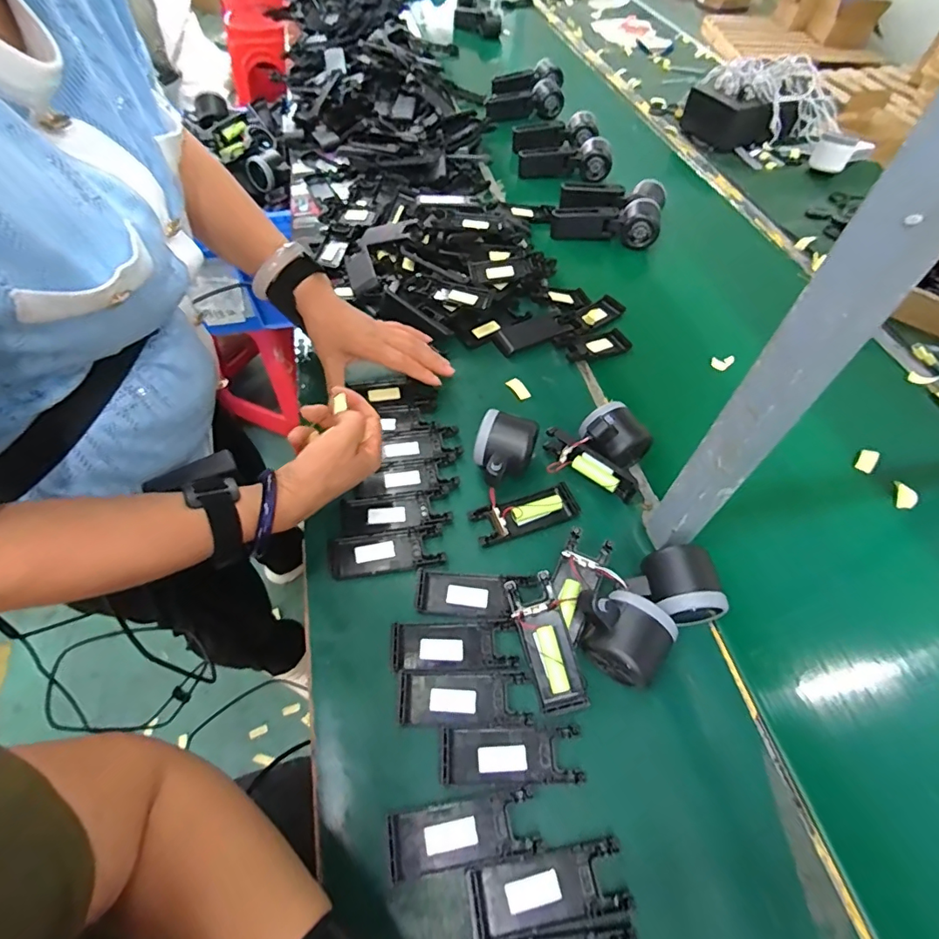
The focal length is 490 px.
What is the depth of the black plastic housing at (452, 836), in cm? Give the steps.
Edges: (390, 874), (535, 841)
Physical span ≈ 10.1 cm
Apparent span = √((535 − 390)² + (874 − 841)²) = 149 px
Distance = focal length × physical span / apparent span = 490 × 10.1 / 149 = 33.2 cm
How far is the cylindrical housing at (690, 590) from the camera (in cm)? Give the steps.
Edges: (667, 546), (698, 623)
Physical span ≈ 7.1 cm
Apparent span = √((698 − 667)² + (623 − 546)²) = 83 px
Distance = focal length × physical span / apparent span = 490 × 7.1 / 83 = 41.9 cm
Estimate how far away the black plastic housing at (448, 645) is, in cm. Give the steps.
Edges: (392, 657), (518, 658)
Physical span ≈ 10.3 cm
Apparent span = √((518 − 392)² + (658 − 657)²) = 126 px
Distance = focal length × physical span / apparent span = 490 × 10.3 / 126 = 40.1 cm
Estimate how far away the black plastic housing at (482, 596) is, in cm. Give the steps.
Edges: (419, 574), (533, 580)
Physical span ≈ 9.9 cm
Apparent span = √((533 − 419)² + (580 − 574)²) = 114 px
Distance = focal length × physical span / apparent span = 490 × 9.9 / 114 = 42.6 cm
